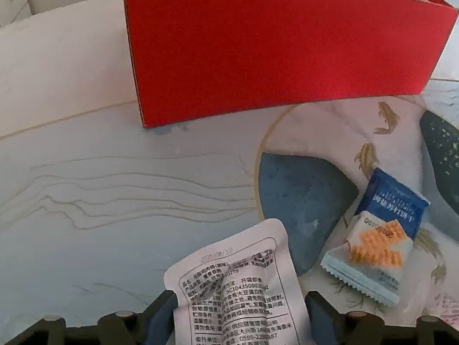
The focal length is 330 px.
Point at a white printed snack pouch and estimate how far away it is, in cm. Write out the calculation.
Pixel: (240, 317)
Opposite edges: (176, 342), (303, 301)
Span in pixels = √((303 − 176)² + (342 − 301)²) = 133 px
Physical span ≈ 5.7 cm
Distance = focal length × physical span / span in pixels = 330 × 5.7 / 133 = 14.1 cm
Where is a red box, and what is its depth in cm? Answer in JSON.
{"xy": [238, 21], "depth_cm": 17.6}
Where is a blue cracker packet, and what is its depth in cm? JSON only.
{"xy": [370, 262], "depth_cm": 16.9}
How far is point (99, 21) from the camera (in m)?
0.339
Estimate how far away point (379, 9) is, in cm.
18.8
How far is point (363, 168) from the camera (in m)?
0.225
